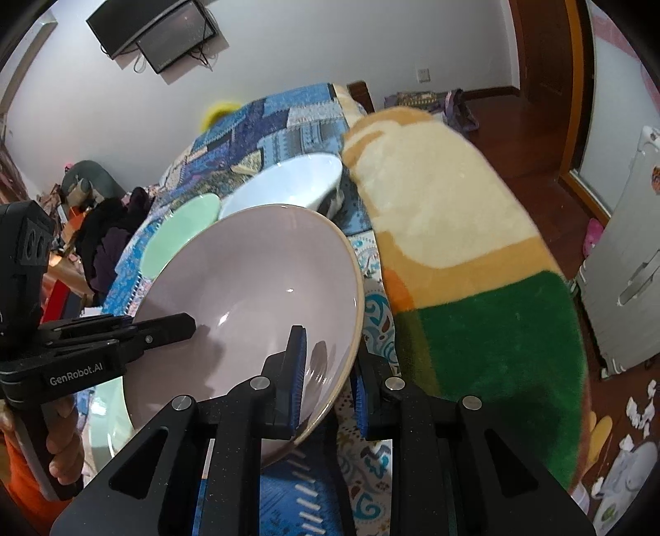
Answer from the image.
So how far away from us is the point at (x=505, y=136) in this picture in cm? Reply in plain English.
=> I'd say 102.2 centimetres.
Looking at this photo, what's the depth of the point at (x=404, y=400) in cm? Reply in plain English.
=> Maybe 6.6 centimetres.
Find the distance between the point at (x=347, y=106) and the camera. Answer in cm. Reply in plain English.
=> That's 52.4 centimetres.
Work out whether the point at (x=200, y=187) or the point at (x=263, y=59) is the more distant one. Reply in plain English.
=> The point at (x=263, y=59).
